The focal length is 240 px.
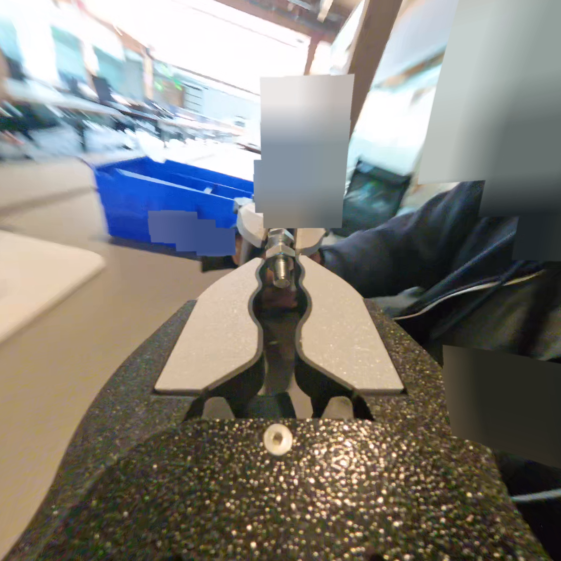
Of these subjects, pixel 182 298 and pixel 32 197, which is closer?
pixel 182 298

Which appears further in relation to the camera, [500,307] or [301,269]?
[500,307]

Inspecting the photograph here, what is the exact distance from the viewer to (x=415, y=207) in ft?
11.158

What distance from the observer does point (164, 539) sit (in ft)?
0.122

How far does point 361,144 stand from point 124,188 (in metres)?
4.692

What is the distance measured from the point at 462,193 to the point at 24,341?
52.0cm

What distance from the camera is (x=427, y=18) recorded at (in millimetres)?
3144

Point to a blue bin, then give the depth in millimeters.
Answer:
(170, 197), 338 millimeters

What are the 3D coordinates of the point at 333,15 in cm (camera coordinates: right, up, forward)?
(99.3, 498.0, 443.1)

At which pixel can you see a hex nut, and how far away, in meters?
(279, 249), 0.135 meters

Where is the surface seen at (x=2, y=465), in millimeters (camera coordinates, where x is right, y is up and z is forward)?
(-154, -102, 130)

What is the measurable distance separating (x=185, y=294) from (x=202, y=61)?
6.479 meters

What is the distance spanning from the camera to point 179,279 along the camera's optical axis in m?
0.322

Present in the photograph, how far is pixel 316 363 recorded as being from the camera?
6.8cm

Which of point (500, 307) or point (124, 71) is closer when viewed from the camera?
point (500, 307)

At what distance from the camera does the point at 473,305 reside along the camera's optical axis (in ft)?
0.899

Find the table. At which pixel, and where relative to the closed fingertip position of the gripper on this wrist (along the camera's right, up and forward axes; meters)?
(91,334), offset (-0.171, -0.060, 0.071)

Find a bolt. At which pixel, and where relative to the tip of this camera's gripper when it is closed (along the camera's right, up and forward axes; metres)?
(280, 273), offset (0.001, -0.008, -0.013)

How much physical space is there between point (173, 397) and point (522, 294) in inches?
12.94

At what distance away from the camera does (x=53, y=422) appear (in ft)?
0.500

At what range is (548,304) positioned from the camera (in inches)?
8.77
